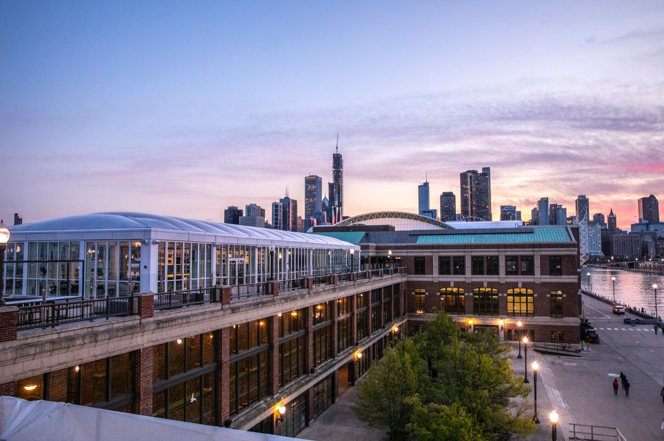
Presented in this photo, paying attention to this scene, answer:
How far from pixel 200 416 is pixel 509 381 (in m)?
16.6

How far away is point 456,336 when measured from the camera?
1474 inches

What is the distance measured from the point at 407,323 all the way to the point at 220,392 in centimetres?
4483

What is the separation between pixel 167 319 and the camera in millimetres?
17078

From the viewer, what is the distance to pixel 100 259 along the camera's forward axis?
22188 mm

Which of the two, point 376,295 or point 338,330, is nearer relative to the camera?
point 338,330

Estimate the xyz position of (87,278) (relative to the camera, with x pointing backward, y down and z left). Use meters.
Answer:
(-22.03, 2.81, 11.85)

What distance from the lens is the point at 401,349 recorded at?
103 feet

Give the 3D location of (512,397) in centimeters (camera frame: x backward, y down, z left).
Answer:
(-2580, 1002, -1022)

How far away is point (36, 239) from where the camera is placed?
23.7m

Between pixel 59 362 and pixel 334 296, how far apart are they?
22.9 m

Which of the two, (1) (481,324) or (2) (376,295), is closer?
(2) (376,295)

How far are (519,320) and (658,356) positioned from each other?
1463 centimetres

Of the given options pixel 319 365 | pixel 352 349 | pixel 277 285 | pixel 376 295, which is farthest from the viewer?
pixel 376 295

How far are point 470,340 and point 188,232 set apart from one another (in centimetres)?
2824

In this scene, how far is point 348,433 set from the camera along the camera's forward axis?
29.2 meters

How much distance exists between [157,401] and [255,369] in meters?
7.24

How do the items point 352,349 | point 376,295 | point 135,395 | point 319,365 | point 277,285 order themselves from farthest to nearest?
1. point 376,295
2. point 352,349
3. point 319,365
4. point 277,285
5. point 135,395

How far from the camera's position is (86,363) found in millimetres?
14281

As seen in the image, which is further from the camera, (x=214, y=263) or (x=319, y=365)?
(x=319, y=365)

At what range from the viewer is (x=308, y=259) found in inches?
1681

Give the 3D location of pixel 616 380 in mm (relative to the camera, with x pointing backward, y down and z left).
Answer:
(-35844, 12642, -22449)

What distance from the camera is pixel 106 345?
1451cm
